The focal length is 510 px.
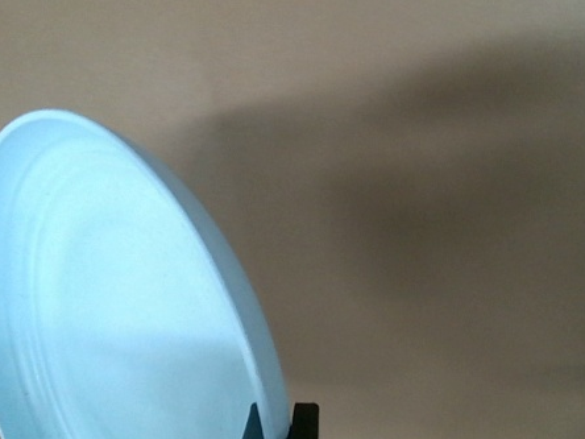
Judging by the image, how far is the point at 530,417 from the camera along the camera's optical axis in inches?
12.10

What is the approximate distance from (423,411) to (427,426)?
0.039ft

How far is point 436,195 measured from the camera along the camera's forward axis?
29.5 cm

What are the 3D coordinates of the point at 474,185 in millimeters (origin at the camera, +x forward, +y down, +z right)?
(284, -19, 103)

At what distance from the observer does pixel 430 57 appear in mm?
273

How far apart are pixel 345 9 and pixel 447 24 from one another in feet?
0.186

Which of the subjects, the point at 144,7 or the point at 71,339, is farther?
the point at 144,7

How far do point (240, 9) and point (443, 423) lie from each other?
11.81 inches

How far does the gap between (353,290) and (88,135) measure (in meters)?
0.207

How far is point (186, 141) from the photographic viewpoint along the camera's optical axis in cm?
36.7

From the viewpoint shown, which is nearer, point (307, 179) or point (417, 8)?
point (417, 8)

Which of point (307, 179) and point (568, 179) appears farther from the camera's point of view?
point (307, 179)

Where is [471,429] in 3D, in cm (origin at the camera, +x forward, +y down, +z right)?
(33.0, 14.1, 12.0)

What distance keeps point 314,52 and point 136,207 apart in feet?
0.520

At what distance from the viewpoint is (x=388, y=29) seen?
0.279 metres

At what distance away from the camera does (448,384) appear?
32.8 centimetres

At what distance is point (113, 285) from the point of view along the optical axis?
0.704ft

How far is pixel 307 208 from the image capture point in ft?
1.106

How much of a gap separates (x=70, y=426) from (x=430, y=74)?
0.831ft

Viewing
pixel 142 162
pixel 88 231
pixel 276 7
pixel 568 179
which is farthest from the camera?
pixel 276 7

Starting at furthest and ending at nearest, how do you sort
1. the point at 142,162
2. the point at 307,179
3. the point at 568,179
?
1. the point at 307,179
2. the point at 568,179
3. the point at 142,162

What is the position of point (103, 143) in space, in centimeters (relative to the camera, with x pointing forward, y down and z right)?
(18.6, -2.7, -6.7)

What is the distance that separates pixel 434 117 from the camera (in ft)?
0.928
